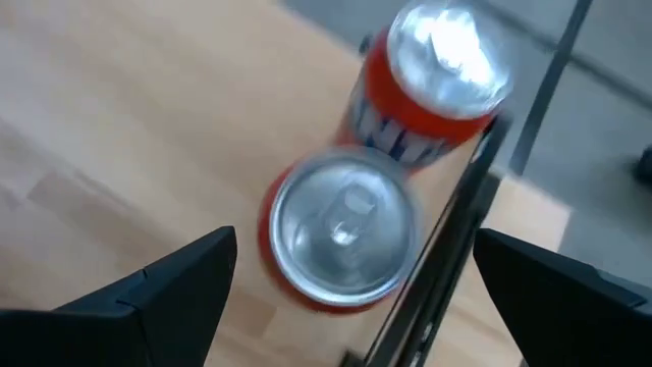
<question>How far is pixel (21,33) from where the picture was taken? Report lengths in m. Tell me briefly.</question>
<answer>0.236 meters.</answer>
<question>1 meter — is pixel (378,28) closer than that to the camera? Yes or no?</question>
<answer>No.</answer>
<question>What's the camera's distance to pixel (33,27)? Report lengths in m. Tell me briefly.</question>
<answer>Estimated at 0.238 meters.</answer>
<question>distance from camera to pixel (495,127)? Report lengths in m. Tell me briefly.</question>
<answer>About 0.241 meters from the camera.</answer>
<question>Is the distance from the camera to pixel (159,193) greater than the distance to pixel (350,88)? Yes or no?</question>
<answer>No.</answer>
